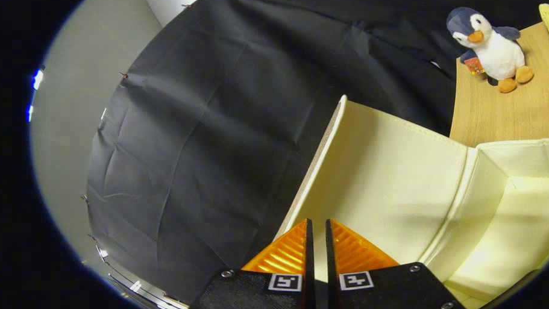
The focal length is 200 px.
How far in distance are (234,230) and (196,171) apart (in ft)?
1.032

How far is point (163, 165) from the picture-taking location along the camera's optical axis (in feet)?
2.693

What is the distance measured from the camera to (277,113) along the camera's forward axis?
76.6 cm

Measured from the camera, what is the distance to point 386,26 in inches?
20.31

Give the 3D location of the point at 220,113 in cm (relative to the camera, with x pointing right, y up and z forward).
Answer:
(-23.3, 19.1, 80.2)

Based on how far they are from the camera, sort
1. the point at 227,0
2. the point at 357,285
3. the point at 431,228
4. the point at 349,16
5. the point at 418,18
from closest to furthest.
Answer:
the point at 357,285 < the point at 431,228 < the point at 418,18 < the point at 349,16 < the point at 227,0

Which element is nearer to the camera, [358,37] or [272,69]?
[358,37]

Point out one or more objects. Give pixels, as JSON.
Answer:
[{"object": "wooden table", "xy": [527, 107]}, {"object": "storage box", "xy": [527, 216]}]

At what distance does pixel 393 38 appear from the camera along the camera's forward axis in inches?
21.63

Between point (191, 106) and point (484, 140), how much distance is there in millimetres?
1039

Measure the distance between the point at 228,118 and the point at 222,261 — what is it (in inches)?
27.44

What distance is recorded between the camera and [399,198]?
0.549 ft

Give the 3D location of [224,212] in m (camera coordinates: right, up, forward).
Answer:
(-0.208, -0.264, 0.749)

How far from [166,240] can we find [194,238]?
18.8cm

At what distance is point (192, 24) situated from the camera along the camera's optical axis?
87.4cm

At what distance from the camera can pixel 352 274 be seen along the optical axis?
0.067m

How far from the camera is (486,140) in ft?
0.742

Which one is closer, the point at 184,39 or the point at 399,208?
the point at 399,208
